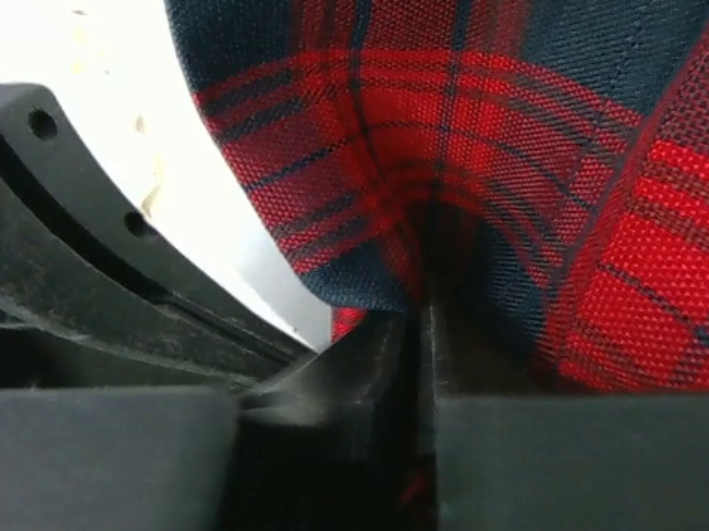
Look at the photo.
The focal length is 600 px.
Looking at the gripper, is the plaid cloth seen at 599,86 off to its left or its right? right
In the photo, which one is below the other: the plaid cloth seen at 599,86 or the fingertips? the fingertips
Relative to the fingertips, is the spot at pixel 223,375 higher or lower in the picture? lower
